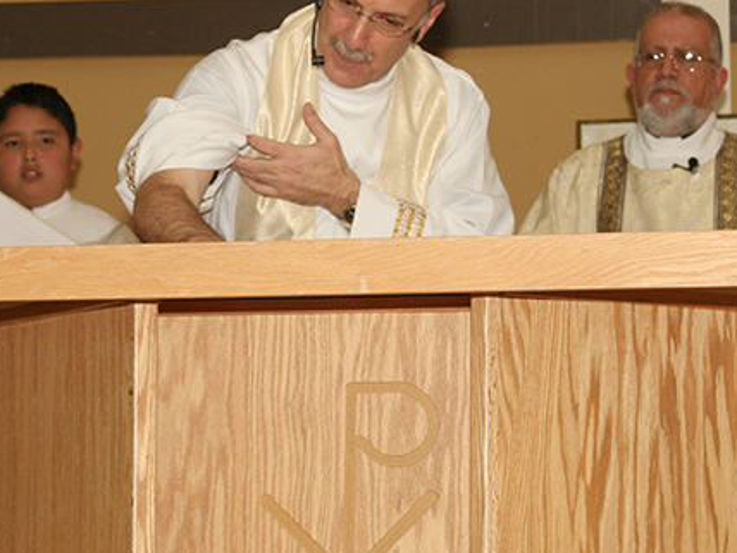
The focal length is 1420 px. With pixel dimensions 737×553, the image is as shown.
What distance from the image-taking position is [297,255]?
1477mm

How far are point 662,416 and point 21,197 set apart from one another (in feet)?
10.9

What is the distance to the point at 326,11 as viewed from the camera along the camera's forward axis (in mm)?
2779

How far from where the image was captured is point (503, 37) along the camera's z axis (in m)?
5.44

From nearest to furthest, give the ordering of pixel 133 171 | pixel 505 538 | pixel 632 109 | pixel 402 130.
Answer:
1. pixel 505 538
2. pixel 133 171
3. pixel 402 130
4. pixel 632 109

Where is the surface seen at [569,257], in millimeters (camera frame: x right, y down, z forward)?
(202, -19, 1429)

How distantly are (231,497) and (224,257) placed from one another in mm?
265

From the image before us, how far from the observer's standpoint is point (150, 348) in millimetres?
1519

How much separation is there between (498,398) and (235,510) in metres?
0.33

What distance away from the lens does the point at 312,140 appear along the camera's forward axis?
9.39 ft

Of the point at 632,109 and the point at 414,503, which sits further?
the point at 632,109

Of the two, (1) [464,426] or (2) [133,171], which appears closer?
(1) [464,426]

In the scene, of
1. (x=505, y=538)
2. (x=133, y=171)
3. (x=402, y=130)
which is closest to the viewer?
(x=505, y=538)

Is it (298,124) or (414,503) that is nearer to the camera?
(414,503)

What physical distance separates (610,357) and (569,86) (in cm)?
404

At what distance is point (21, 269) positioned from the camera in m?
1.54

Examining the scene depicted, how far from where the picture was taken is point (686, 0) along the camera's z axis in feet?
17.2

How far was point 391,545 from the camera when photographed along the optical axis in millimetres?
1523

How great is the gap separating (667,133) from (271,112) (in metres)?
1.86

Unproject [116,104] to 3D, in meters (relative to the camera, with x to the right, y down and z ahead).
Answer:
(-1.01, -0.69, 5.67)

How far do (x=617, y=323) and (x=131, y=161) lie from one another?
4.00ft

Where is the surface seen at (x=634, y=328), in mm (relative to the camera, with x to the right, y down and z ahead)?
(287, 56, 1532)

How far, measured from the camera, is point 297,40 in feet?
9.51
